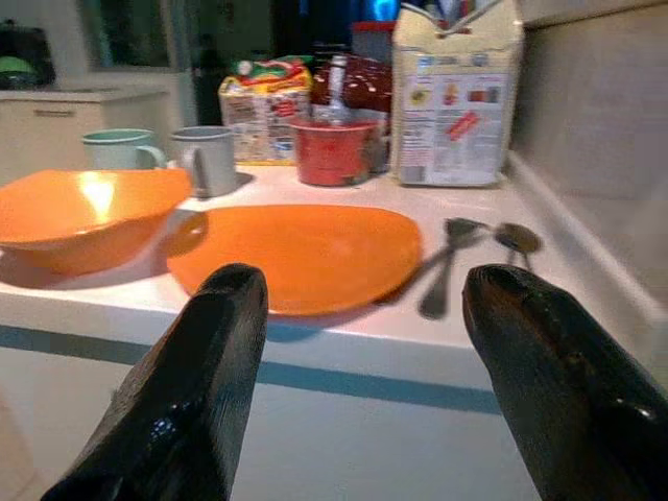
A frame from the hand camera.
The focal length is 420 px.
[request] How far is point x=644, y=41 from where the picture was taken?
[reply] 0.282 m.
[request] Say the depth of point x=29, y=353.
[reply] 0.376 m.
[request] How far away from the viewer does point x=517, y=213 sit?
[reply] 0.477 m.
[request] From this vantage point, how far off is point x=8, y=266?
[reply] 0.362 m.
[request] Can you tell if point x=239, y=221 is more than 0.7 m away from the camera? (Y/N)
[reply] N.
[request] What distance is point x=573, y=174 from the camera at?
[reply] 0.390 m.
